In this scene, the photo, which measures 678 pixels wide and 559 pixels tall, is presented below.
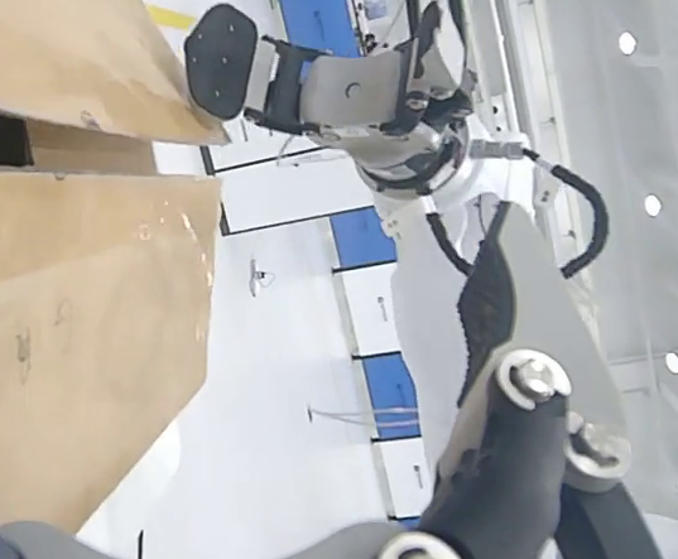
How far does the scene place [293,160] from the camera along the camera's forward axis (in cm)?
308.3

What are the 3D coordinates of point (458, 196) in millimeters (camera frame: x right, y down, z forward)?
(71, -51, 387)

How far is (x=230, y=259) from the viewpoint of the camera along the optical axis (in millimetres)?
3359

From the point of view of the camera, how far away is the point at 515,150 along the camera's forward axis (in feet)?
1.28

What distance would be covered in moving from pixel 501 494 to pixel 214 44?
25.5cm

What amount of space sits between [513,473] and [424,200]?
0.985 ft

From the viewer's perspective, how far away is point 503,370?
0.309ft

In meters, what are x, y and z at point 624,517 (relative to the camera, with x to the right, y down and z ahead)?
(0.035, 0.030, 0.089)

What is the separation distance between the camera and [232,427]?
295.8cm

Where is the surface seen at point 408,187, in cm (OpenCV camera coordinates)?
(4.0, -5.4, 36.5)

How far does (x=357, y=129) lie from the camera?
0.30 m

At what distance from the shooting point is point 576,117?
6.71 meters

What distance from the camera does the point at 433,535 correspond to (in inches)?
3.01

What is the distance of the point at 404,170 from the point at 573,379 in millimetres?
265

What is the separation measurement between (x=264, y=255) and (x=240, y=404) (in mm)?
1189

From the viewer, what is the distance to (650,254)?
6898 millimetres
